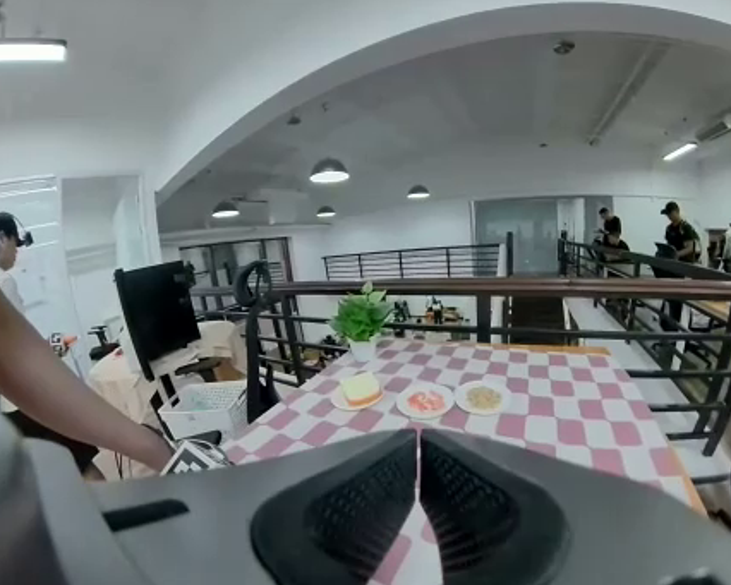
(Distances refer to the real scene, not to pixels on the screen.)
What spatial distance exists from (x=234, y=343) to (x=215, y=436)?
872 mm

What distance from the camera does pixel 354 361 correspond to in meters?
0.970

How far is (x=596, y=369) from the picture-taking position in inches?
22.92

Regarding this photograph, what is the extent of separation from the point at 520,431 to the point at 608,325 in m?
3.406

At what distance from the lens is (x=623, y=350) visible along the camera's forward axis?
67.81 inches

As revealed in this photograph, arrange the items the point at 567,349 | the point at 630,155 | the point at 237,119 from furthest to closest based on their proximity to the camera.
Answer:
the point at 630,155 → the point at 237,119 → the point at 567,349

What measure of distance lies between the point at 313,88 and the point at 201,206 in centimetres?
511.6

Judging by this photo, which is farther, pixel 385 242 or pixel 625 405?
pixel 385 242

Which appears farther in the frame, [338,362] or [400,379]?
[338,362]

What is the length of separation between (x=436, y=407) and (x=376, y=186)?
681.6 cm

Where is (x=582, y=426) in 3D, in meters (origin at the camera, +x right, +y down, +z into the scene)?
(0.472, 0.302, 0.406)

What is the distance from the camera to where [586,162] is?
413.6 centimetres

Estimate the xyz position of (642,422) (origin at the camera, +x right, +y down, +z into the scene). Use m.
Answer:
(0.608, 0.296, 0.333)

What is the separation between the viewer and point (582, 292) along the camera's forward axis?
777mm

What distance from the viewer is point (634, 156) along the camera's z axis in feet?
11.459

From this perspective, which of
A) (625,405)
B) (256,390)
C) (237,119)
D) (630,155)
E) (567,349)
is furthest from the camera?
(630,155)

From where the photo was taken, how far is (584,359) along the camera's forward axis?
655 millimetres

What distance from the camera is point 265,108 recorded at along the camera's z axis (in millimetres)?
1504

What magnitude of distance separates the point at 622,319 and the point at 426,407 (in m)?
3.494

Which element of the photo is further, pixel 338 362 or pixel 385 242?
pixel 385 242

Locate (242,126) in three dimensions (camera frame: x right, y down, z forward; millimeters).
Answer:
(-916, -1182, 1671)

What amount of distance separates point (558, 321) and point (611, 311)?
6.370 feet

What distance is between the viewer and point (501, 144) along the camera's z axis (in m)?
4.896
